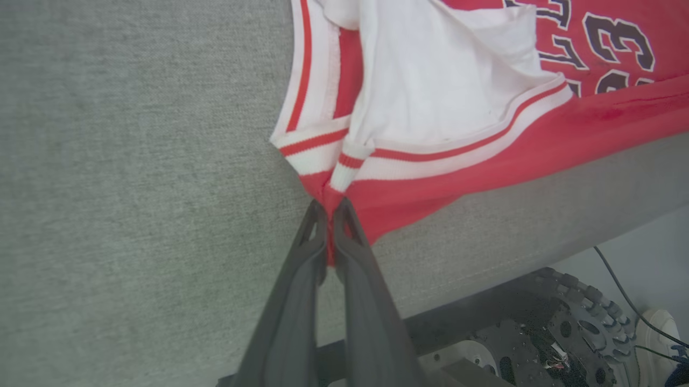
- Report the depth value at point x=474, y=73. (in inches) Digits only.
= 5.6
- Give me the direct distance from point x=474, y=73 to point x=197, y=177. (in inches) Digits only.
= 5.8
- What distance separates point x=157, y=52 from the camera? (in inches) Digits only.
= 4.4
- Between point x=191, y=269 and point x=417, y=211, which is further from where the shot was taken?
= point x=417, y=211
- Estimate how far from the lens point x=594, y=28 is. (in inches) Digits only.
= 7.4
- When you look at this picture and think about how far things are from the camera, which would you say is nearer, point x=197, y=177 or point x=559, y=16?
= point x=197, y=177
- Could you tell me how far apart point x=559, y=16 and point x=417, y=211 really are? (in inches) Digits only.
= 7.1
